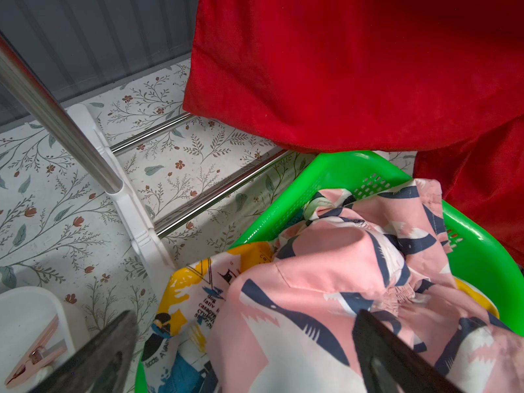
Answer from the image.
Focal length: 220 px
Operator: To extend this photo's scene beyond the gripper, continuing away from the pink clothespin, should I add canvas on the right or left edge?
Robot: Right.
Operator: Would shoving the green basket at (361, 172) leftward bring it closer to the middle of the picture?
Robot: Yes.
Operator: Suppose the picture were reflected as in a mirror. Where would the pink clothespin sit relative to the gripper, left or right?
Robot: Right.
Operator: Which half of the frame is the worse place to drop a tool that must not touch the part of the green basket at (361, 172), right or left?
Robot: Right.
